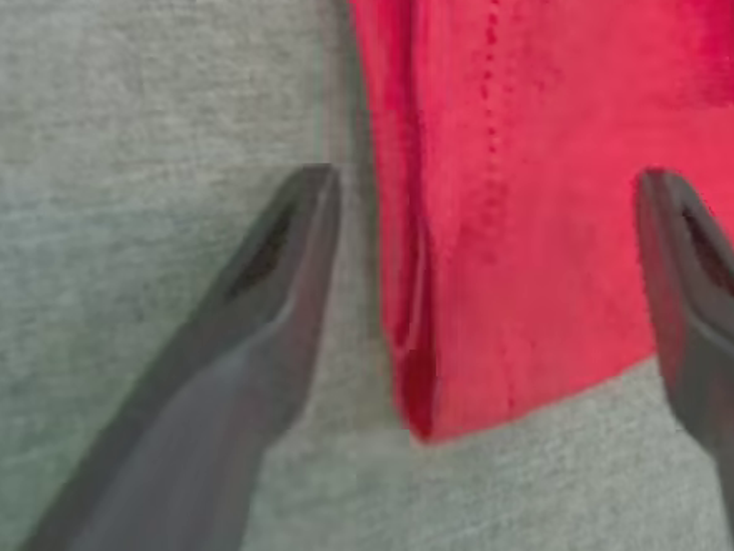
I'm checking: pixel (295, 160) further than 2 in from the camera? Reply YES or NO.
YES
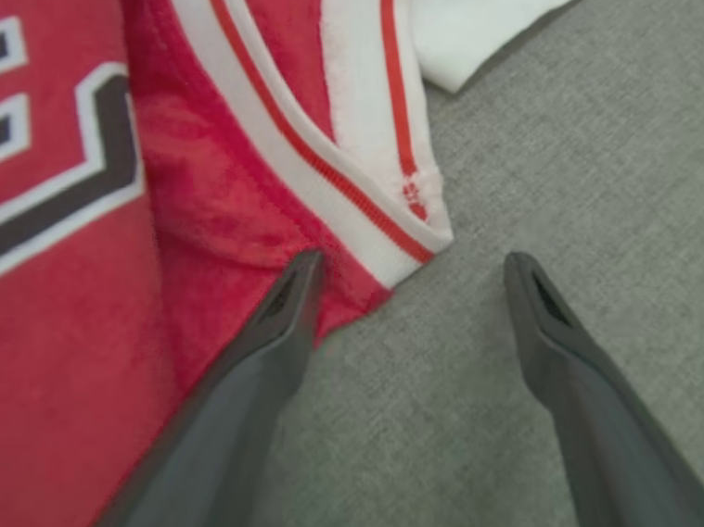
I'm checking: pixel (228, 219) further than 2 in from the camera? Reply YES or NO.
YES
